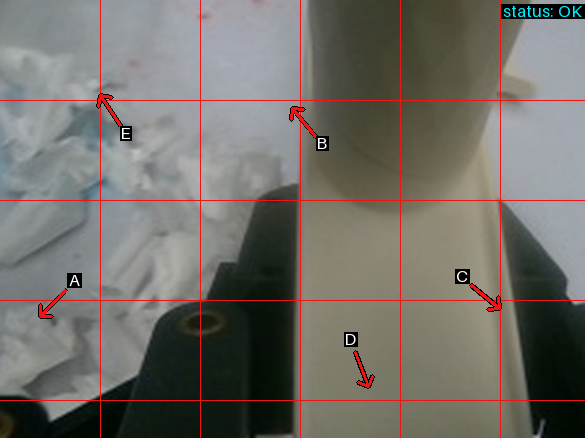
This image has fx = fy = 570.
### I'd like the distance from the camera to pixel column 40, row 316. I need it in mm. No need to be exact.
164 millimeters.

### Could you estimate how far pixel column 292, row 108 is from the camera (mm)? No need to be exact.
240 millimeters.

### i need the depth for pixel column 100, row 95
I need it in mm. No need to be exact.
209 millimeters.

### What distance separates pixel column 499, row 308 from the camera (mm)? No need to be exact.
76 millimeters.

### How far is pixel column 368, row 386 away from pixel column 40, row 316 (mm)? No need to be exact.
123 millimeters.

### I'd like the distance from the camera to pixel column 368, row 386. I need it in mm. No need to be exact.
70 millimeters.

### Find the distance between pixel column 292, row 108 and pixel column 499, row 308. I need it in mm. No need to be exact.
176 millimeters.

